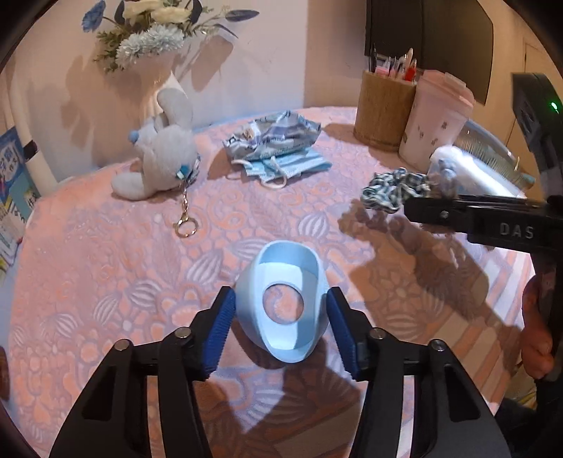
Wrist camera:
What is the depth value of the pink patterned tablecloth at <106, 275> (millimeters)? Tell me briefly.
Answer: Roughly 146 mm.
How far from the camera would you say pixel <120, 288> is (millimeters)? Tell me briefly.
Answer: It's about 139 mm away.
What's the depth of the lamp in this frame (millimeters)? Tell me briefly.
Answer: I don't see the lamp anywhere in the frame.
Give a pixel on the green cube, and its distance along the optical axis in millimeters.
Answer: This image doesn't seem to have a green cube in it.
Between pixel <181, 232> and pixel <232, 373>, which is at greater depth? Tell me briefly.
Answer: It would be pixel <181, 232>.
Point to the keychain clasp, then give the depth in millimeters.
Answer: <185, 225>, 186 mm
